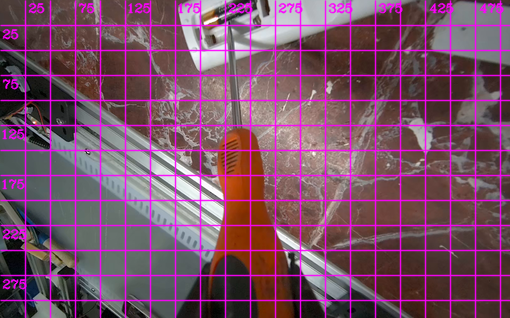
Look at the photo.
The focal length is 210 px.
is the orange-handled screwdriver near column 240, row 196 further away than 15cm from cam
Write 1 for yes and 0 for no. 0
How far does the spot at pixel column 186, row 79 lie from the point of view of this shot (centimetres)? around 20.8cm
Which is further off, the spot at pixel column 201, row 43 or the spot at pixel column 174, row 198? the spot at pixel column 174, row 198
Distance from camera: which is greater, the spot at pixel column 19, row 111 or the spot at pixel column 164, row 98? the spot at pixel column 19, row 111
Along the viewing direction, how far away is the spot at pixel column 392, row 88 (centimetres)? around 15.4cm
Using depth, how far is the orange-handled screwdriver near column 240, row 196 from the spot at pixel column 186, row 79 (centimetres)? around 15.9cm
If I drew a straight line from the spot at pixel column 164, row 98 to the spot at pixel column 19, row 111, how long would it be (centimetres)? around 23.8cm
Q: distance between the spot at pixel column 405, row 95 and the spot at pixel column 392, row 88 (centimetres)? around 1.0cm
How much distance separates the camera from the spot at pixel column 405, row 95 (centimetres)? around 15.3cm
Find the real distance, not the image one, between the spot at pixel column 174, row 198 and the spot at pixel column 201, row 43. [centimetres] around 19.5cm
